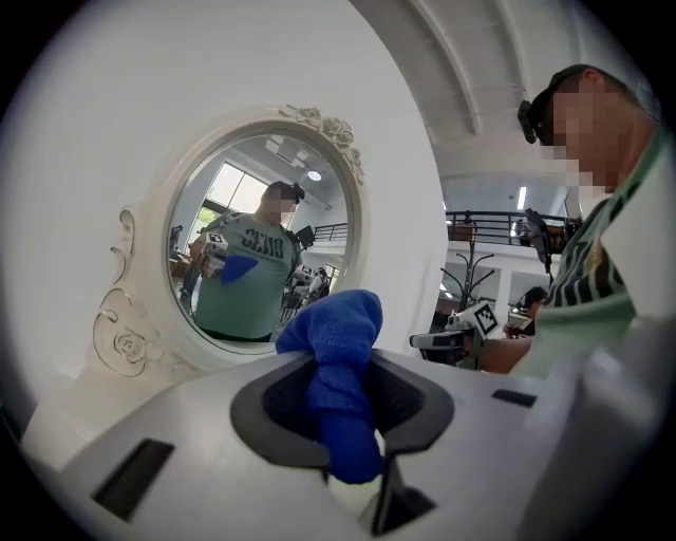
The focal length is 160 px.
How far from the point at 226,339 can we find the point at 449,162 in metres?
5.190

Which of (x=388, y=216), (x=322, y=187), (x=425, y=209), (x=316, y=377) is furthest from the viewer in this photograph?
(x=425, y=209)

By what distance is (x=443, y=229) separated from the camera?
136.4cm

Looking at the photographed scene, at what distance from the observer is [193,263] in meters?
0.259

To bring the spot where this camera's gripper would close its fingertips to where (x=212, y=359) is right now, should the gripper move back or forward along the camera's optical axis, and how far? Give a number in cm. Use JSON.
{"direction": "forward", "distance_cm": 13.9}

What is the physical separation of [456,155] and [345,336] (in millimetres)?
5185

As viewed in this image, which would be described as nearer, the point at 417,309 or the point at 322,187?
the point at 322,187

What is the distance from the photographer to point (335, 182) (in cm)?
44.5

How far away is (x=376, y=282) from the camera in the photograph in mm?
660

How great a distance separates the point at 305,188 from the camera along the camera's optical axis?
1.318 ft

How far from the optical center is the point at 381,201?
60.1 cm

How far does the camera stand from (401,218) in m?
0.731

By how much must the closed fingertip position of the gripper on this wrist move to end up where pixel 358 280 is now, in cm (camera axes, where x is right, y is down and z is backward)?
(6.0, -2.1, -39.9)

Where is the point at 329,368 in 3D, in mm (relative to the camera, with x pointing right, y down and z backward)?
(-5, 58, -85)

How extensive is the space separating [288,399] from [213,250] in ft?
1.088

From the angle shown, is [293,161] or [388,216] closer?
[293,161]

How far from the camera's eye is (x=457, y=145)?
294.0cm

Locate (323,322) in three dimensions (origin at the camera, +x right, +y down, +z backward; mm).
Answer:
(-9, 34, -100)

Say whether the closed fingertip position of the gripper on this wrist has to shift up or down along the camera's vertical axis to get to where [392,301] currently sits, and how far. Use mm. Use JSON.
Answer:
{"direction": "down", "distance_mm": 108}

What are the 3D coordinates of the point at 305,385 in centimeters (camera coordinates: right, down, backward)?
(-1.9, 7.0, -8.3)

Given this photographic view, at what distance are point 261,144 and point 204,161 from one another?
14.8 cm

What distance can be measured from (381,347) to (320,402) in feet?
2.784

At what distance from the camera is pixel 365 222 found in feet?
1.621

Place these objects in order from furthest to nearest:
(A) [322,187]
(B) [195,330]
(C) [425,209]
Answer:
(C) [425,209] > (A) [322,187] > (B) [195,330]

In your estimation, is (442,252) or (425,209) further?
(442,252)

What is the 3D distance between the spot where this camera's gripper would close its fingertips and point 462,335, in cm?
29.3

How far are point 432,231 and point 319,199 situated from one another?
1038 millimetres
